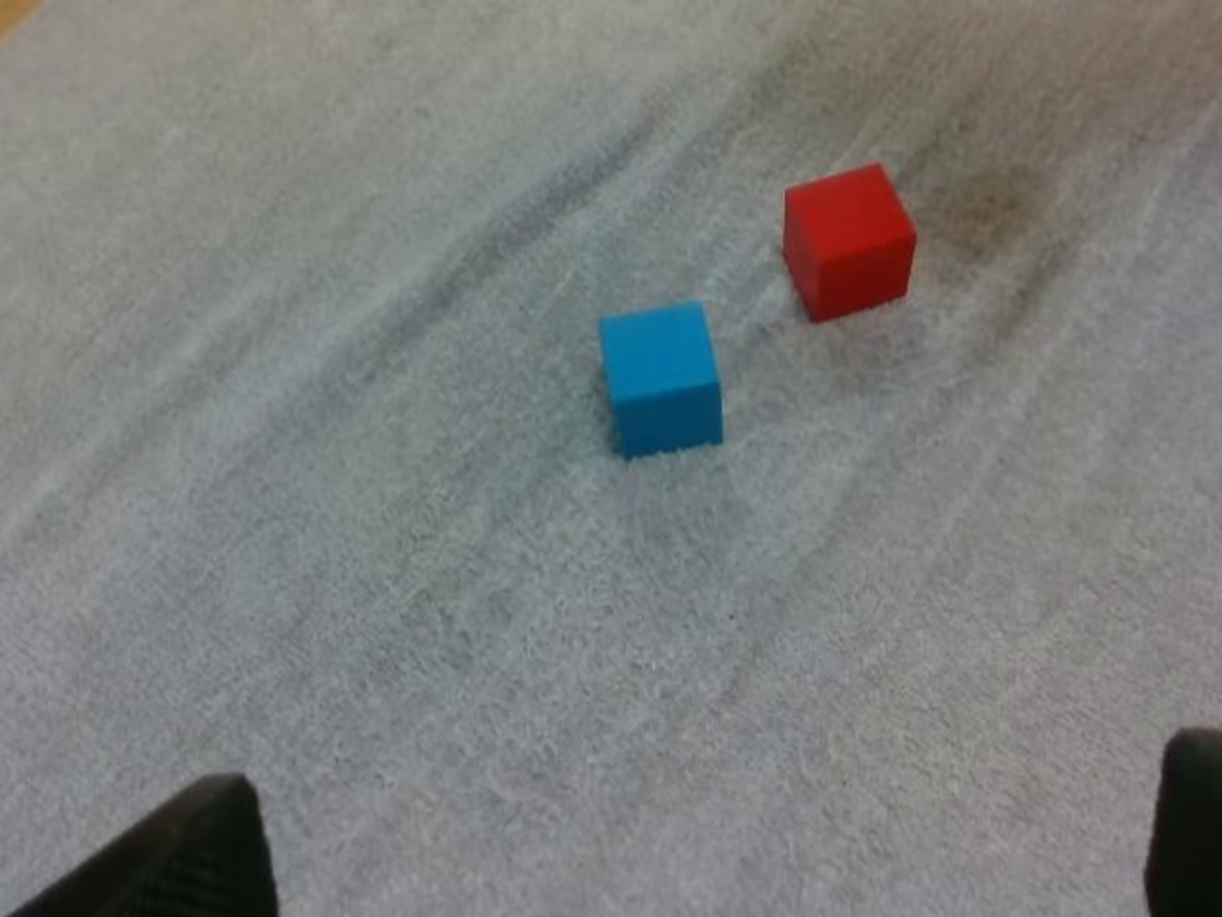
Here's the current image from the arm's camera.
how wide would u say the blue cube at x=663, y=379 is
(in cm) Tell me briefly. The blue cube at x=663, y=379 is roughly 3.8 cm across.
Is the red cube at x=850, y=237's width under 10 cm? Yes
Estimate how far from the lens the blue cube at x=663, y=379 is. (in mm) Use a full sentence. The estimated depth of the blue cube at x=663, y=379 from the camera is 389 mm.
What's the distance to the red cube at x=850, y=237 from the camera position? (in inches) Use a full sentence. The range from the camera to the red cube at x=850, y=237 is 16.0 in.
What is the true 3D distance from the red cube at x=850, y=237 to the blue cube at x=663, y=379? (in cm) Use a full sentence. A straight line from the red cube at x=850, y=237 to the blue cube at x=663, y=379 would be 8.5 cm long.
